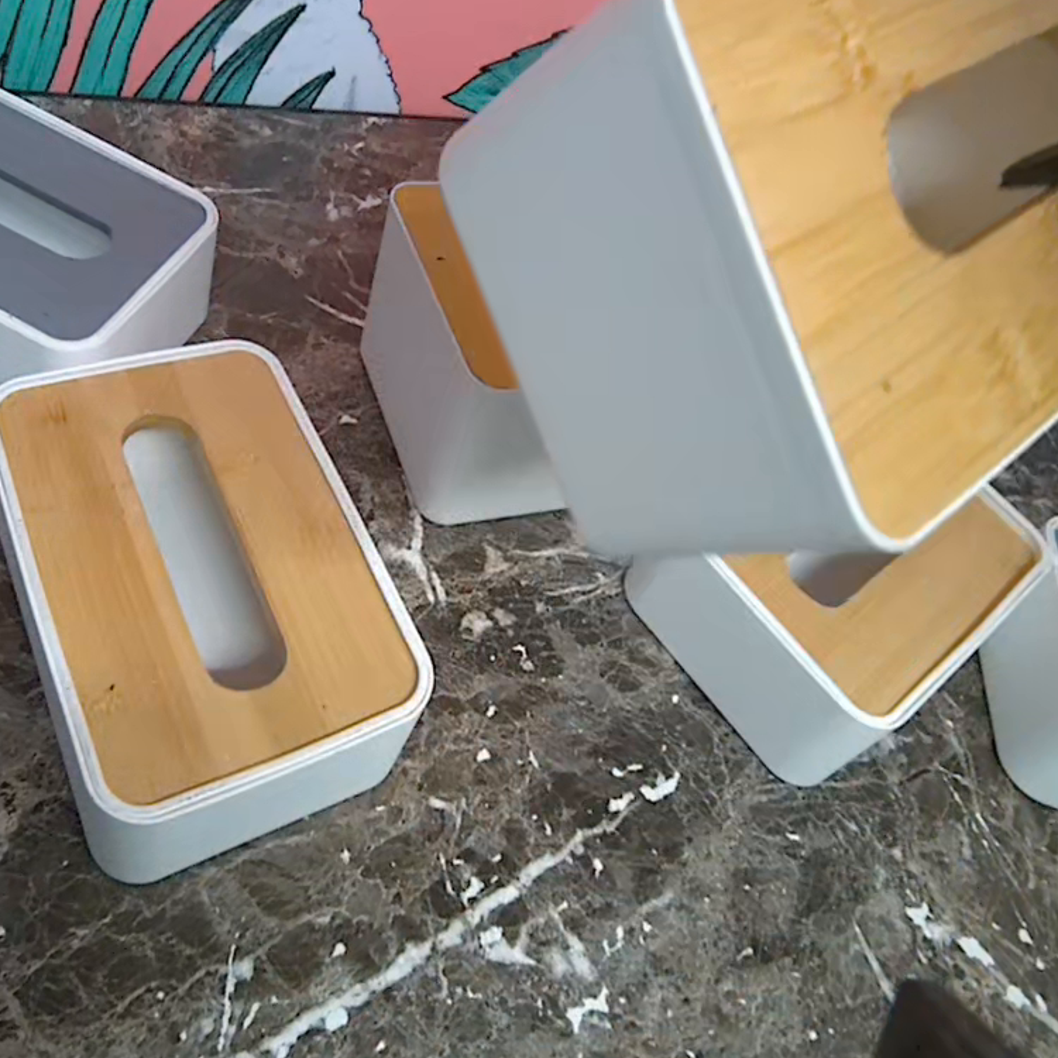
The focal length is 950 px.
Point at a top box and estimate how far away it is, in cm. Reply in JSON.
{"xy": [800, 329], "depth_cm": 19.2}
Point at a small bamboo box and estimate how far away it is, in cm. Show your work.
Pixel: (217, 622)
Opposite edges: (142, 356), (280, 826)
Apparent size = sqrt((280 - 142)^2 + (826 - 356)^2) = 490 px
Real size: about 18.5 cm
Distance from the camera = focal length * real size / apparent size = 950 * 18.5 / 490 = 35.9 cm
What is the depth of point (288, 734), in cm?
31.8
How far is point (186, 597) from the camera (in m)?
0.350
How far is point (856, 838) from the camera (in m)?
0.413
